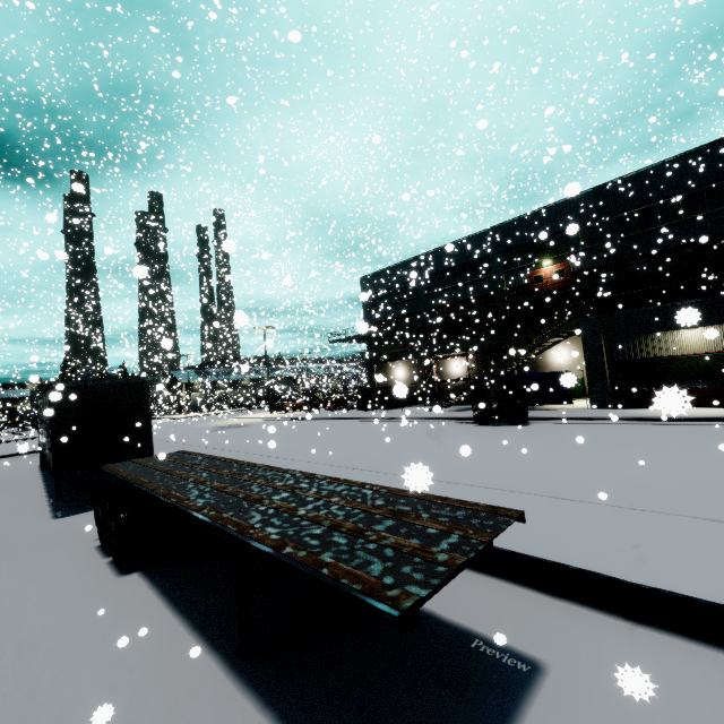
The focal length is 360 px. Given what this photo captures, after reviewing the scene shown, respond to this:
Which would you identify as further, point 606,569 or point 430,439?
point 430,439

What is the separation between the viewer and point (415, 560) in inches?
120

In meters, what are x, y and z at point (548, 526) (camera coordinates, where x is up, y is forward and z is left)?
(-2.69, 5.93, -3.05)

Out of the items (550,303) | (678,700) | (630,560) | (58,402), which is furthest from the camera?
(550,303)

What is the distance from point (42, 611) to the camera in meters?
5.63

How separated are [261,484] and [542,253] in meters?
29.9

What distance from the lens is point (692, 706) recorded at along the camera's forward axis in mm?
3182

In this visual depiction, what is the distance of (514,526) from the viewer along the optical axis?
6.07 metres

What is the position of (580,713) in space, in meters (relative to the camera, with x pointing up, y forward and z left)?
(-3.13, 3.22, -1.95)

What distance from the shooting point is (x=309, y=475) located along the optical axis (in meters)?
6.24

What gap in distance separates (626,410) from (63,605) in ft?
71.0

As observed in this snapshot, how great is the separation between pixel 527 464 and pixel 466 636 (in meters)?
7.49

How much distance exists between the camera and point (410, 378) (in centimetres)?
3838

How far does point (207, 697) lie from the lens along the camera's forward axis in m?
3.79

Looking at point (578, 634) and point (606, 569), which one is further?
point (606, 569)

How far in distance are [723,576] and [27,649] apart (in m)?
8.67

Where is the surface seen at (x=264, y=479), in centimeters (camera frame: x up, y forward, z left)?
(-204, 631, 171)

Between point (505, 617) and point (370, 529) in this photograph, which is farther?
point (505, 617)

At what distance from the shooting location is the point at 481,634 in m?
4.31

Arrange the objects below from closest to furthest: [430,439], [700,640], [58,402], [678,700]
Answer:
[678,700]
[700,640]
[58,402]
[430,439]

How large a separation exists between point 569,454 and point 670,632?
8.10m

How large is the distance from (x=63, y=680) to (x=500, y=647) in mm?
5068

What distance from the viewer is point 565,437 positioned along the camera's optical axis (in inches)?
558
